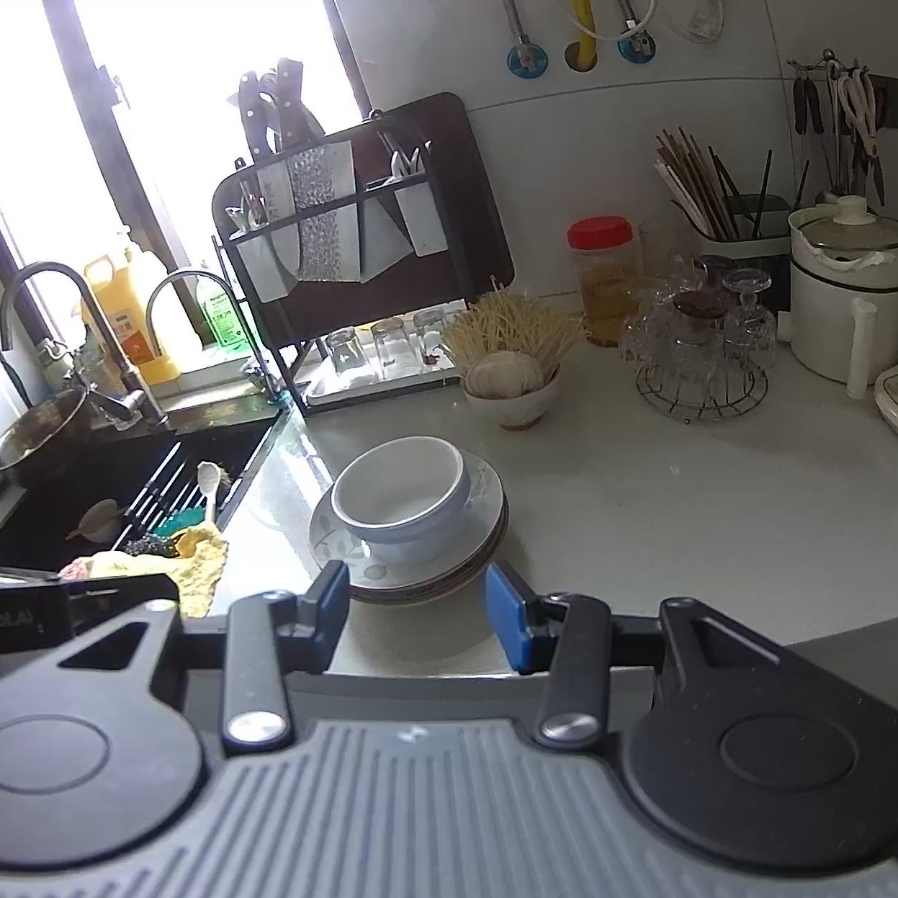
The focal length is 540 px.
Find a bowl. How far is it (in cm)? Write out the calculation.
Pixel: (400, 495)
Edges: (362, 539), (457, 447)
Apparent span = √((457 - 362)² + (539 - 447)²) = 132 px
Real span ≈ 11.7 cm
Depth = focal length × real span / apparent span = 540 × 11.7 / 132 = 47.9 cm
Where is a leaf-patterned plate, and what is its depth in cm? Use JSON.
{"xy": [333, 541], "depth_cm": 50.0}
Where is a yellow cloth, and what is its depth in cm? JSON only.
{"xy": [196, 570], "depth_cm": 58.1}
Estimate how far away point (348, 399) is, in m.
0.784
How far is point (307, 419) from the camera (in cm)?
80.2
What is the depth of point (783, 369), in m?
0.560
